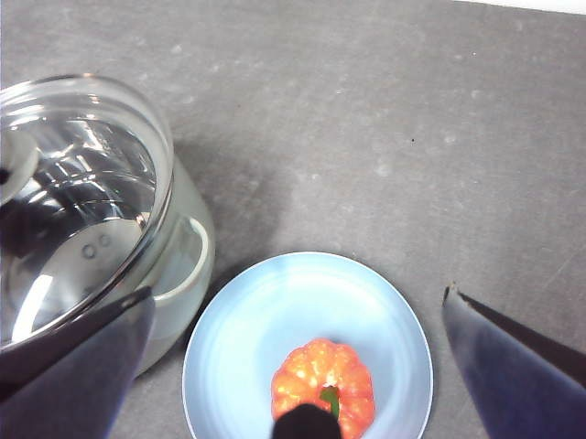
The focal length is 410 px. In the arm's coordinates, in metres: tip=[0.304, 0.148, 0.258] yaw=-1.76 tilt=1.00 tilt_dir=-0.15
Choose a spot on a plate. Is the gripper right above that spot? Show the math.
Plate: at (246, 338)
Spot straight below the gripper: (315, 430)
Gap right in the picture ≈ -0.060 m
Gap up in the picture ≈ 0.073 m
Picture right, in the arm's axes = (cos(yaw), sin(yaw)) = (cos(-1.76), sin(-1.76)) = (-0.188, -0.982)
Picture up, in the arm's axes = (-sin(yaw), cos(yaw)) = (0.982, -0.188)
Move = gap right × picture right + gap up × picture up = -0.060 × (-0.188, -0.982) + 0.073 × (0.982, -0.188) = (0.083, 0.045) m
New position = tip + move = (0.304, 0.148) + (0.083, 0.045) = (0.387, 0.193) m
Length of the move = √(0.083² + 0.045²) = 0.094 m
Lined up (within 0.02 m)? 0.094 ≥ 0.02, so no
